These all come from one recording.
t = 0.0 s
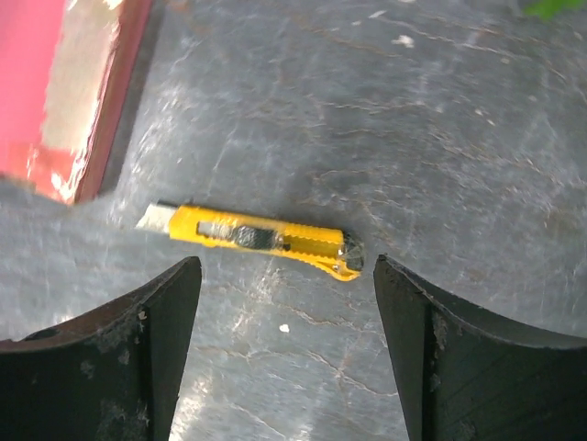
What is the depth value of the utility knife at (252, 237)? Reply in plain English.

22.9 centimeters or so.

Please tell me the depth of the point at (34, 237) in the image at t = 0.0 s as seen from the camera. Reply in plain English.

Estimated at 23.4 centimeters.

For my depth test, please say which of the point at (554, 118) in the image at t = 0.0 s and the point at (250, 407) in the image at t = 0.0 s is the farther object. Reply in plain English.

The point at (250, 407) in the image at t = 0.0 s is further.

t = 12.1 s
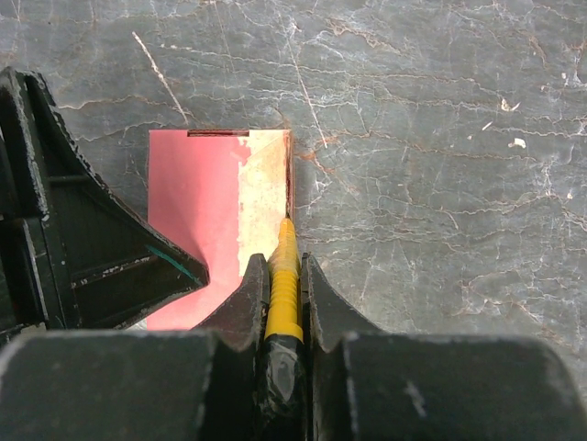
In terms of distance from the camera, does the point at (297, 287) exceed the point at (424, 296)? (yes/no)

no

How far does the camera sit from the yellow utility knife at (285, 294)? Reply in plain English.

10.9 centimeters from the camera.

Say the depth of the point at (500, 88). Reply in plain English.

Approximately 22.6 centimeters.

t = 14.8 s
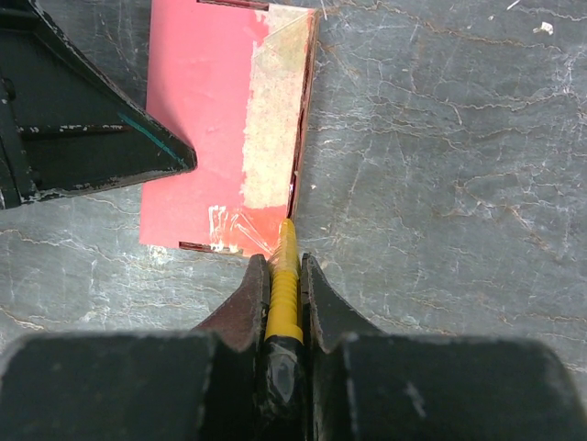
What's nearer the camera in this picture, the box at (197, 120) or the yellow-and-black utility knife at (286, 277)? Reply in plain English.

That's the yellow-and-black utility knife.

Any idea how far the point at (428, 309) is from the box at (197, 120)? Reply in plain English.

They're about 17.8 centimeters apart.

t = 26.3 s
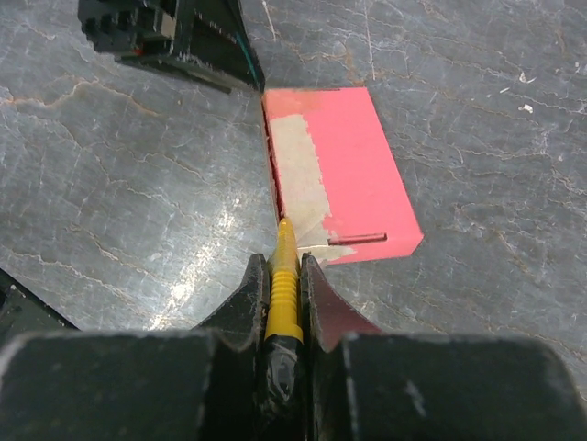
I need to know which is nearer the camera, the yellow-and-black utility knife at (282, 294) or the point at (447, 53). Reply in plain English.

Pretty sure it's the yellow-and-black utility knife at (282, 294).

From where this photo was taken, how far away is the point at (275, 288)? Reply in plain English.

Depth: 11.0 centimeters.

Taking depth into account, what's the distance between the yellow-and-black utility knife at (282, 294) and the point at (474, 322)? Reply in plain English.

22.4 centimeters or so.

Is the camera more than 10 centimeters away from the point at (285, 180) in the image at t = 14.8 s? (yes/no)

yes

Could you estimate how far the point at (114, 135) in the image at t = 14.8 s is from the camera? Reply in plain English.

14.9 centimeters from the camera.

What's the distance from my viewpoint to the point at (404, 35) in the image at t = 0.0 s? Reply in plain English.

21.2 centimeters, roughly.

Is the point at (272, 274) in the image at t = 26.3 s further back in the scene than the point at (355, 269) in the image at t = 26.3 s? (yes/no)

no

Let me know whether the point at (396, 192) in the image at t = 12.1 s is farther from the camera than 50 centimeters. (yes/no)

no

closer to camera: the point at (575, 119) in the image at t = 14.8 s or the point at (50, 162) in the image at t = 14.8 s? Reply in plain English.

The point at (50, 162) in the image at t = 14.8 s, it seems.

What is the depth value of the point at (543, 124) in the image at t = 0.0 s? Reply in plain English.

About 22.8 centimeters.

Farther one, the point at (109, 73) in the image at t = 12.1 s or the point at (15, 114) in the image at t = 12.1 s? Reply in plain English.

I'd go with the point at (109, 73) in the image at t = 12.1 s.

